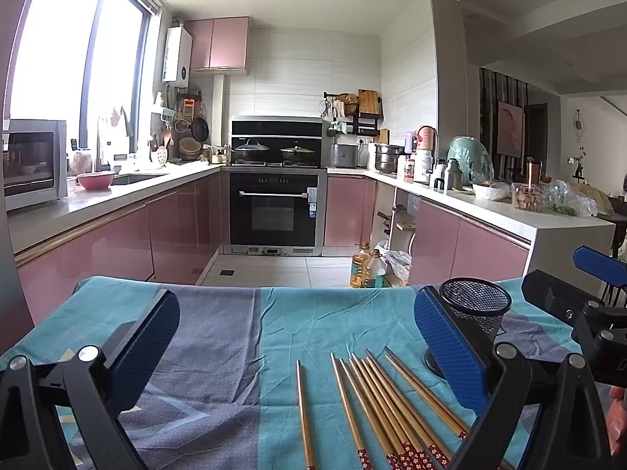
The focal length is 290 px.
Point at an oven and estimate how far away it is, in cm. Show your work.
Location: (276, 204)
Edges: (230, 209), (324, 212)
Size in the image = √((324 − 230)² + (212 − 209)²) = 94 px
Actual size ≈ 79.8 cm
Depth = focal length × actual size / size in the image = 290 × 79.8 / 94 = 246.2 cm
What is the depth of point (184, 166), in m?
2.110
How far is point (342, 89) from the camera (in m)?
2.778
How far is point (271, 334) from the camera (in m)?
0.341
